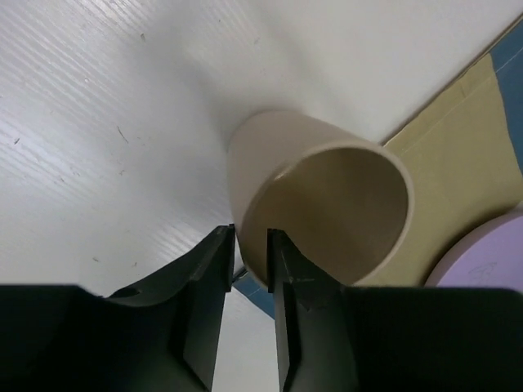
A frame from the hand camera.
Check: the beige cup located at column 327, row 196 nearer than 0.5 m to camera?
yes
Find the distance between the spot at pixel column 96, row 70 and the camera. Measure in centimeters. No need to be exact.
I'd estimate 17 cm.
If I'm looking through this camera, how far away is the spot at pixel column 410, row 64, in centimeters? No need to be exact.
That's 22 cm.
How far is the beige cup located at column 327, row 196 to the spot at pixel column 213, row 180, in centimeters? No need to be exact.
They're about 8 cm apart.
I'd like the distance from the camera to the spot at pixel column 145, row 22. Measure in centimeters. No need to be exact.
Estimated at 17 cm.
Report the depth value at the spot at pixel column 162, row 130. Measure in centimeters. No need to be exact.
It's about 20 cm away.
